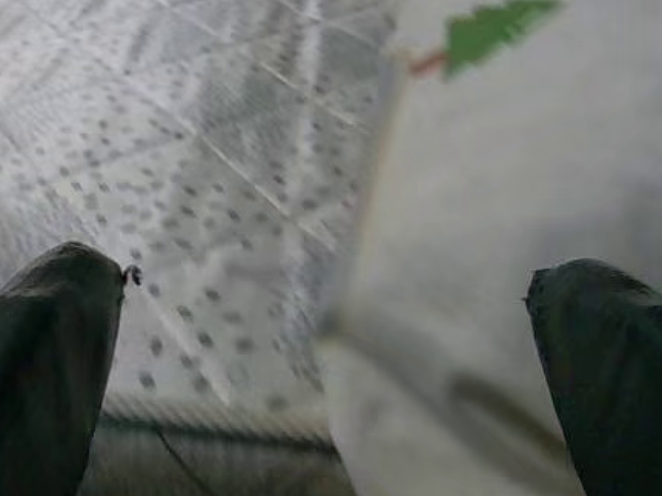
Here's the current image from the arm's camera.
### Find out if pixel [420, 438] is farther than 10 centimetres from the camera
yes

### Which is at a greater distance from the camera, pixel [573, 364] or pixel [347, 386]?
Pixel [347, 386] is deeper.

### Figure out whether pixel [624, 312] or pixel [278, 228] is nearer the camera.
The nearer one is pixel [624, 312].

### Need depth of pixel [504, 194] from the camera. Report lengths in cm. Roughly is fine.
I'd say 20 centimetres.

### Give me the depth of pixel [218, 165]. Report lengths in cm. Roughly is fine.
That's 38 centimetres.

### Estimate the real-world distance between pixel [278, 228] and pixel [573, 364]. Report lengths in cm. Roughly is fine.
About 25 centimetres apart.

